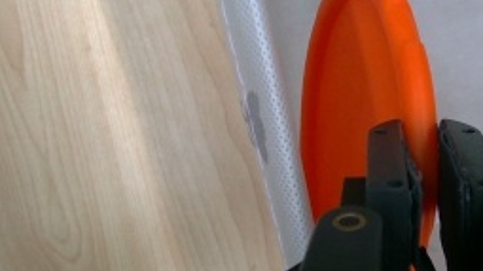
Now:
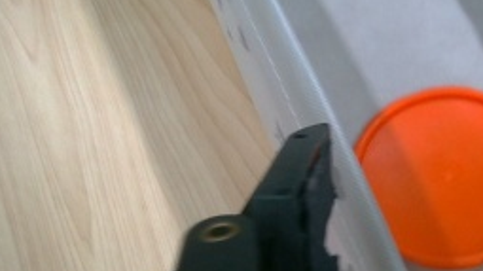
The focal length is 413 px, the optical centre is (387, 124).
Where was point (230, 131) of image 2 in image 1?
out of view
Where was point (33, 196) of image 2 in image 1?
out of view
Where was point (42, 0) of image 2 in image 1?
out of view
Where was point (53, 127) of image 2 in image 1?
out of view
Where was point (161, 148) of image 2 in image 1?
out of view
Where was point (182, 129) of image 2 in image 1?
out of view
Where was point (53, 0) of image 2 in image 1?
out of view
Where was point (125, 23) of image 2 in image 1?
out of view
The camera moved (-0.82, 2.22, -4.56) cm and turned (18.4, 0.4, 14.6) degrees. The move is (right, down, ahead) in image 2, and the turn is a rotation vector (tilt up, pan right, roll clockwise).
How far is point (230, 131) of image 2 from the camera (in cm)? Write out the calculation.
Match in image 1: out of view, so can't triangulate
Depth ≈ 31.5 cm
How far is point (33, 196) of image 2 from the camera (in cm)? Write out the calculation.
Match in image 1: out of view, so can't triangulate
Depth ≈ 27.6 cm
